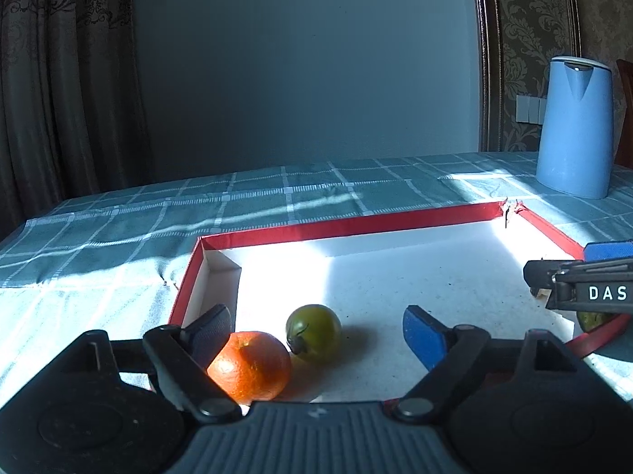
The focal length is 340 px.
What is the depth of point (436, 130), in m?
1.070
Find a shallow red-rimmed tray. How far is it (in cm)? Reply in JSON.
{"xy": [336, 225], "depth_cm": 30.6}
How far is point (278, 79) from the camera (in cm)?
107.5
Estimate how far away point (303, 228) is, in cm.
30.3
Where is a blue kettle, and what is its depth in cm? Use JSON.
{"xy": [573, 126], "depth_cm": 41.4}
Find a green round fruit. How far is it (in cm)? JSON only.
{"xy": [313, 334], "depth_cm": 18.4}
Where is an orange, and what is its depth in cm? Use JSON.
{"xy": [250, 365], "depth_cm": 15.6}
